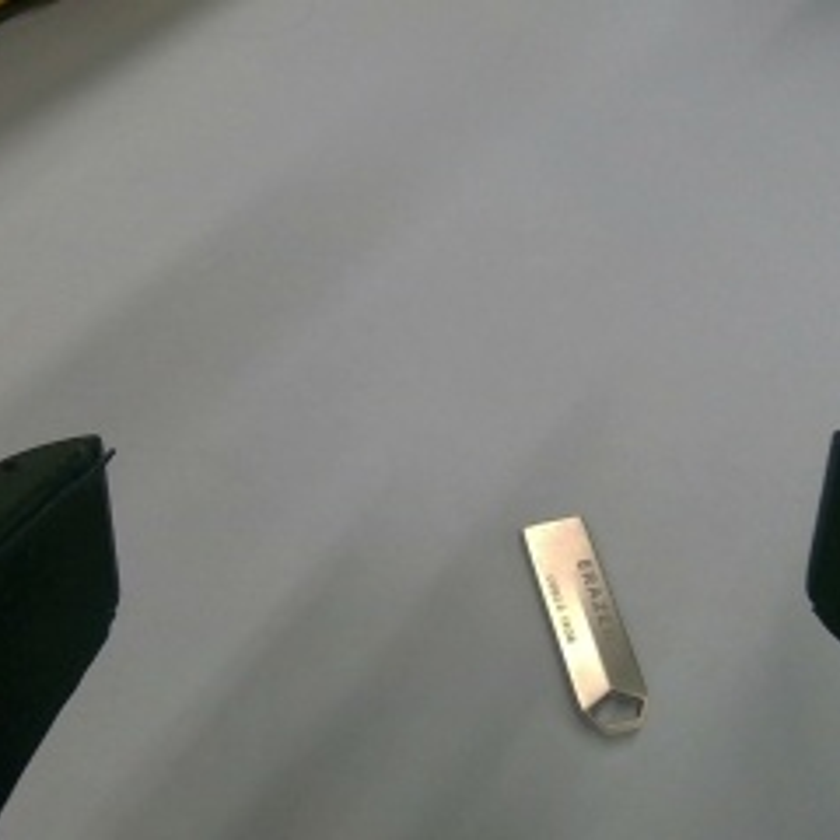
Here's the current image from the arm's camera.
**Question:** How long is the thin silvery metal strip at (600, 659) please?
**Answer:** Maybe 3.8 cm.

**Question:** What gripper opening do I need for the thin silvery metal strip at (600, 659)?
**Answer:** About 1.2 cm across.

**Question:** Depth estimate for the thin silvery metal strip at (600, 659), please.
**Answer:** I'd say 13.2 cm.

